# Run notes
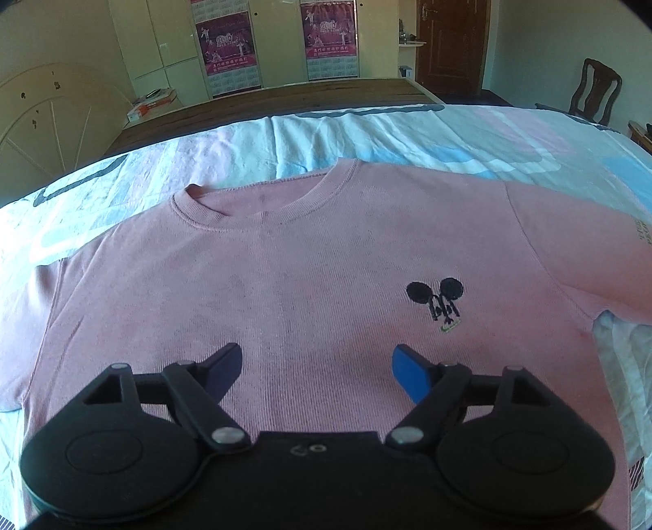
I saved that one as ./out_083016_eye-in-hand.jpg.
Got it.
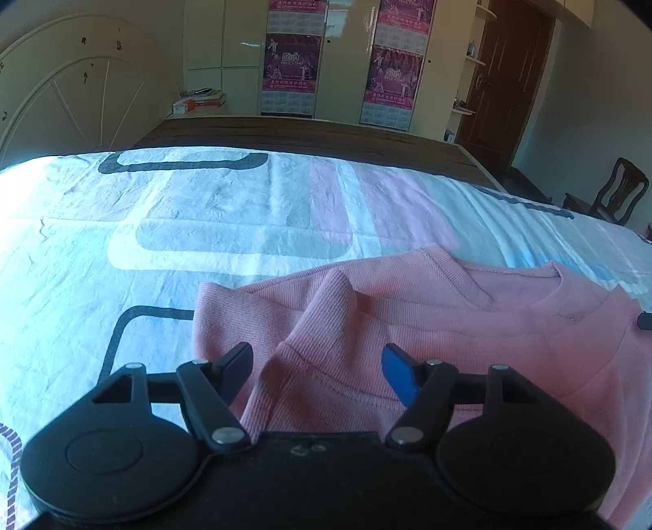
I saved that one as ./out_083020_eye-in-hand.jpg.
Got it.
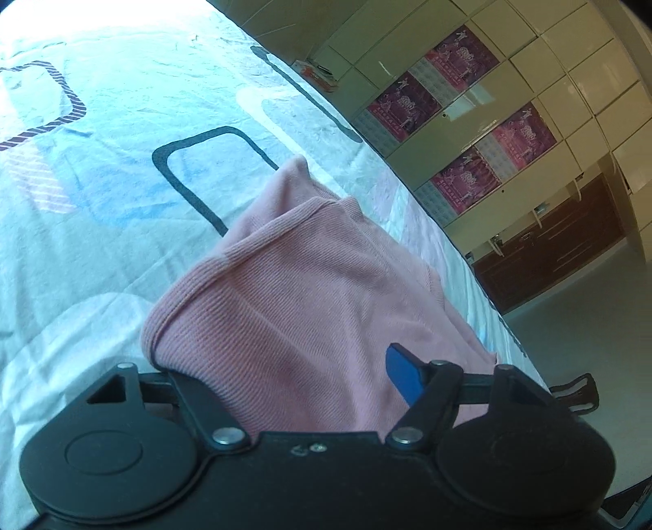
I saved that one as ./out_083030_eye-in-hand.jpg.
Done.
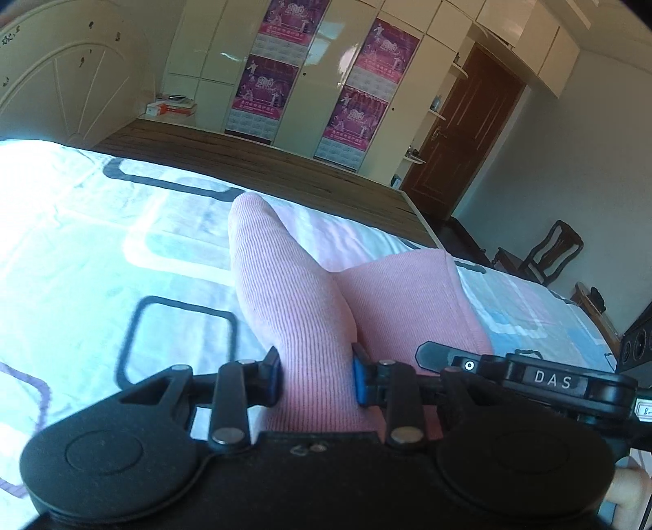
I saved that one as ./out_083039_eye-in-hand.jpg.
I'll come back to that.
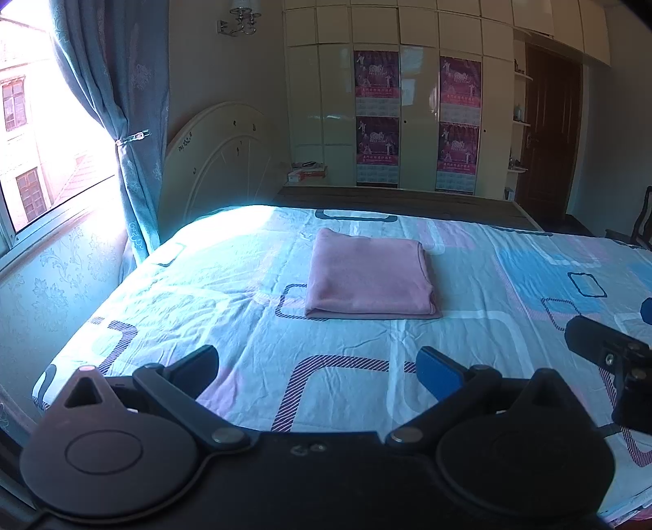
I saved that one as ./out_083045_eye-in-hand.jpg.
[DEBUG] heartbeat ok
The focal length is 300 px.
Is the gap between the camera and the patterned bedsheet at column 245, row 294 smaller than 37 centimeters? no
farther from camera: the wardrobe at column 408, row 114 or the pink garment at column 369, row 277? It would be the wardrobe.
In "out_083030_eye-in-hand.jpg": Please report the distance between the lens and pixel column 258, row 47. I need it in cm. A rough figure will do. Maybe 40 centimeters.
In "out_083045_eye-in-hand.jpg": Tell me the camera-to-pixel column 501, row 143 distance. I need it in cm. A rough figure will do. Approximately 228 centimeters.
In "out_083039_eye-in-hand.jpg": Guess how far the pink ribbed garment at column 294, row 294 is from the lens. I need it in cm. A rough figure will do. The camera is 15 centimeters from the pink ribbed garment at column 294, row 294.
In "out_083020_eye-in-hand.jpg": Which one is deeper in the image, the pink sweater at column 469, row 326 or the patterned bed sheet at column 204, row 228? Probably the patterned bed sheet.
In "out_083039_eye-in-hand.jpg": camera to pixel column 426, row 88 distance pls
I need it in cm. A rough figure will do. Maybe 203 centimeters.
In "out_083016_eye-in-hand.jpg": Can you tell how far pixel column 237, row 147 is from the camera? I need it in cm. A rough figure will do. That's 38 centimeters.
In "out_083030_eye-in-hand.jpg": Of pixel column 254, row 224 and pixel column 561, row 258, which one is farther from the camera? Looks like pixel column 561, row 258.
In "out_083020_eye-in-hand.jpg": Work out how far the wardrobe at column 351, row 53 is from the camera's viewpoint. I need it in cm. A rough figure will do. Depth: 172 centimeters.
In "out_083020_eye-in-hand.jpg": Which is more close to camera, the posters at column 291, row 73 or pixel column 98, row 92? Pixel column 98, row 92, by the look of it.
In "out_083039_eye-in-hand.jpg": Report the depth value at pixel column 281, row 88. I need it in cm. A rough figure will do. It's about 195 centimeters away.
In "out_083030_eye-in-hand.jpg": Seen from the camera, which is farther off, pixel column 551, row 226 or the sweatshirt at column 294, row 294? Pixel column 551, row 226.
